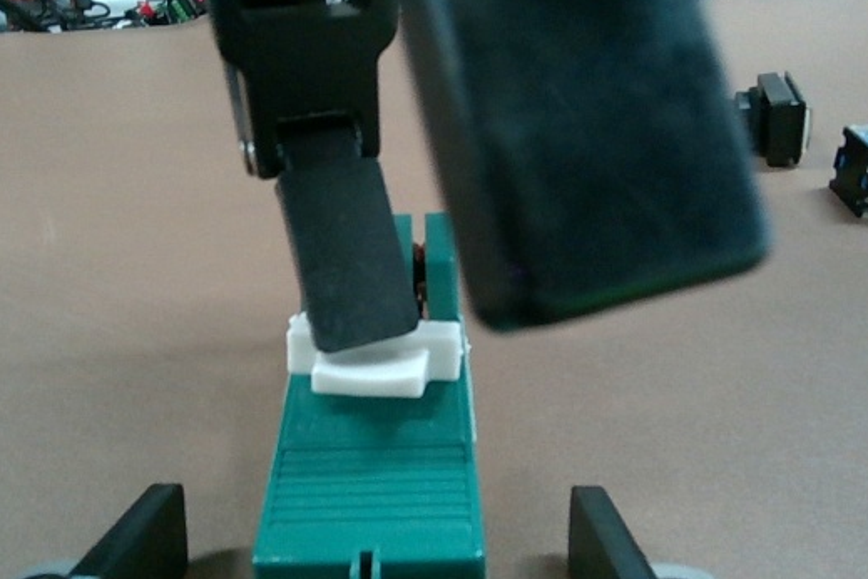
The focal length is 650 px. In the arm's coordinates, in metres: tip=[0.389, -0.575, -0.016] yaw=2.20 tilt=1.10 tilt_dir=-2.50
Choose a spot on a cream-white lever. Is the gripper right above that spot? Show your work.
Cream-white lever: pixel (378, 365)
Going straight down, the gripper lands at: (376, 523)
Error right in the picture ≈ 0.004 m
Error up in the picture ≈ 0.002 m
Picture right, in the arm's axes = (cos(yaw), sin(yaw)) = (cos(2.20), sin(2.20)) = (-0.589, 0.808)
Picture up, in the arm's axes = (-sin(yaw), cos(yaw)) = (-0.808, -0.589)
Move = error right × picture right + error up × picture up = 0.004 × (-0.589, 0.808) + 0.002 × (-0.808, -0.589) = (-0.004, 0.002) m
Goal = tip + move = (0.389, -0.575) + (-0.004, 0.002) = (0.385, -0.573) m
Distance to move = √((-0.004)² + 0.002²) = 0.004 m
Lined up (within 0.02 m)? 0.004 < 0.02, so yes
